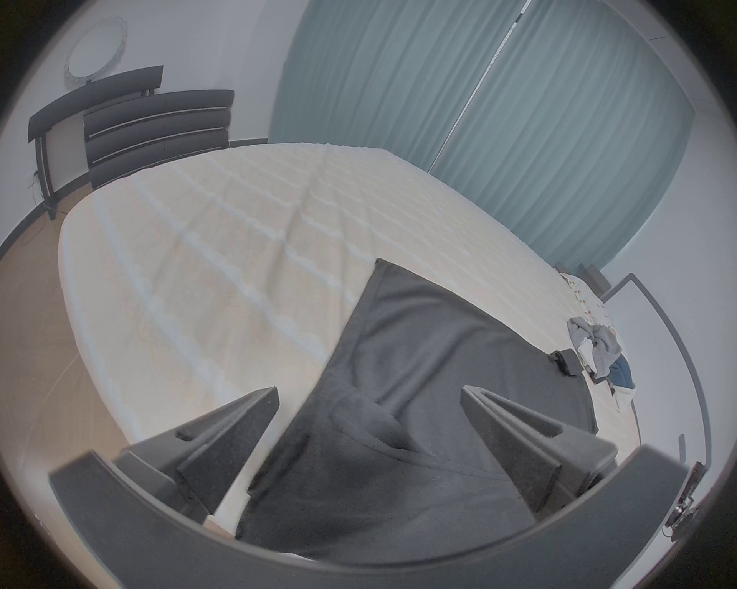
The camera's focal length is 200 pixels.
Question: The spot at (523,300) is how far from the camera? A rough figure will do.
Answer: 0.41 meters

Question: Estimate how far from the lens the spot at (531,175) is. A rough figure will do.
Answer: 0.99 meters

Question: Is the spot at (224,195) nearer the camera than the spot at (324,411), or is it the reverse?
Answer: The spot at (324,411)

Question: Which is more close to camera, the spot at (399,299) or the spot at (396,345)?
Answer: The spot at (396,345)

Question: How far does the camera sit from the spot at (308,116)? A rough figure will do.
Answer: 1.35 meters

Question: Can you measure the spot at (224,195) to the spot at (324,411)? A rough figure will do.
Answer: 0.33 meters

